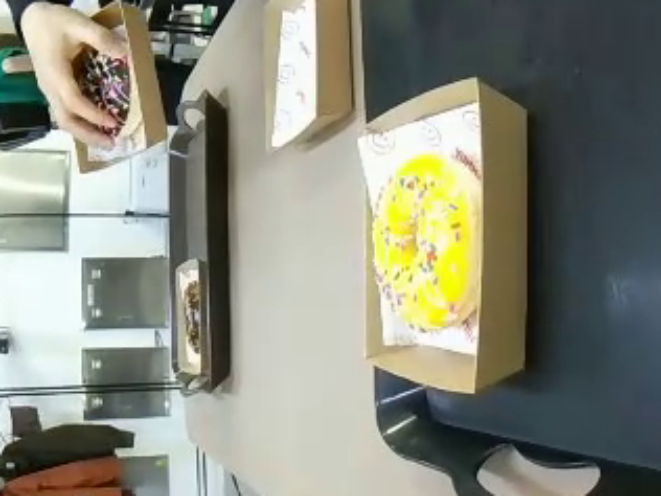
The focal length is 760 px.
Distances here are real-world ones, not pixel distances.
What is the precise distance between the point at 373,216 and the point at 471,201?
0.322 ft

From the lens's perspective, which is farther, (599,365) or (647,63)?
(599,365)

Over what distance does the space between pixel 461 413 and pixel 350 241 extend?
0.205 meters

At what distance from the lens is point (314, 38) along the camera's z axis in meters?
0.564

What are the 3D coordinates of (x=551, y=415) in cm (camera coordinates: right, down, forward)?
(10.3, 7.6, 33.7)

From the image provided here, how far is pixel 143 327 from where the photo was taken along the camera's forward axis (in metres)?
4.266

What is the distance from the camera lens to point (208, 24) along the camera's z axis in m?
3.175

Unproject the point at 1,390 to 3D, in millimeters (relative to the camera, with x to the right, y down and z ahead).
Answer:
(-1825, 765, 3881)

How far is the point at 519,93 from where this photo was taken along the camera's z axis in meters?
0.365

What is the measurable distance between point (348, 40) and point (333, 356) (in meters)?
0.250

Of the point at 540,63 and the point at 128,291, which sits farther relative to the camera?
the point at 128,291

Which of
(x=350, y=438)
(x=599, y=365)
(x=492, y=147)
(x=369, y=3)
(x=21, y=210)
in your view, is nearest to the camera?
(x=599, y=365)

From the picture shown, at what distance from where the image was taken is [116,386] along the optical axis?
164.05 inches

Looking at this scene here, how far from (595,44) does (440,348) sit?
173 mm

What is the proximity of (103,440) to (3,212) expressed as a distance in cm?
141.7

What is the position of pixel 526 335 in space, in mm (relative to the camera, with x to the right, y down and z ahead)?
(95, 41, 357)

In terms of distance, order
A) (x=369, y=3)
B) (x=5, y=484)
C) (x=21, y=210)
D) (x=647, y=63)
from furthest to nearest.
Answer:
(x=21, y=210) → (x=5, y=484) → (x=369, y=3) → (x=647, y=63)

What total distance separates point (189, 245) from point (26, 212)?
3.331 meters

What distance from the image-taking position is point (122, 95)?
0.658m

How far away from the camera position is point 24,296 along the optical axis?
4029 mm

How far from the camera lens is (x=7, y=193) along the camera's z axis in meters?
4.070

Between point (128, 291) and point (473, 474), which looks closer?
point (473, 474)

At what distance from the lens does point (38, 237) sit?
4107 mm
